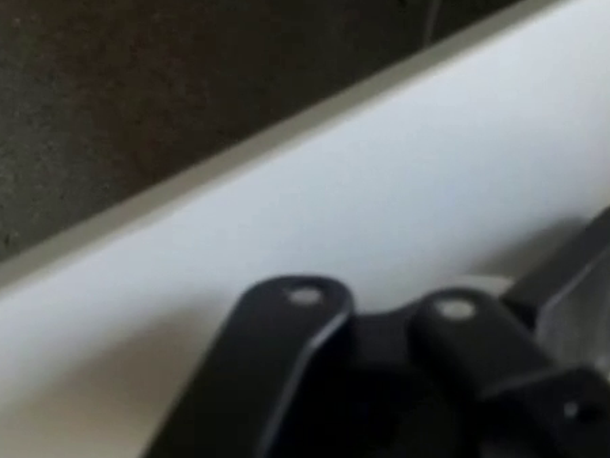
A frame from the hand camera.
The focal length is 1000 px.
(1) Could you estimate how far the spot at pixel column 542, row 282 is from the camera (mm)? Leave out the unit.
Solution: 128
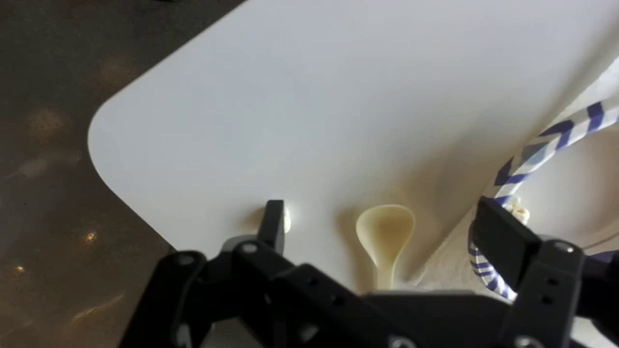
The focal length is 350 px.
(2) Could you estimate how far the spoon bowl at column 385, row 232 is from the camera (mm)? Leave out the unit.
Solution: 230
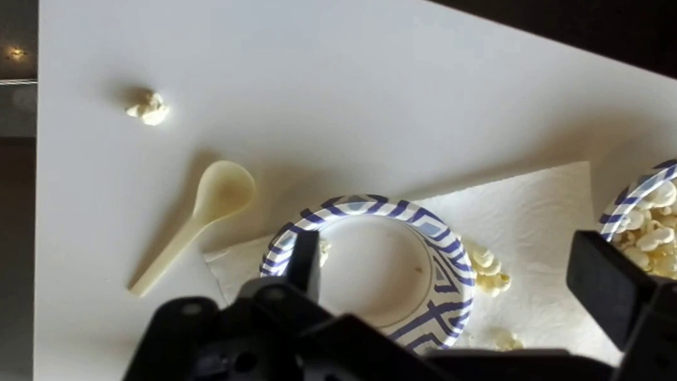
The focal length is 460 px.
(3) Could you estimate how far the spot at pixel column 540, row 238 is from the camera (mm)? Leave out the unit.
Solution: 329
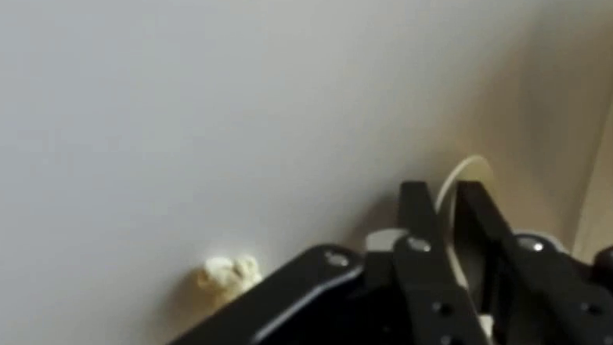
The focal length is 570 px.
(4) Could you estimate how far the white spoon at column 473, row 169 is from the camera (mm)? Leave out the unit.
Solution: 178
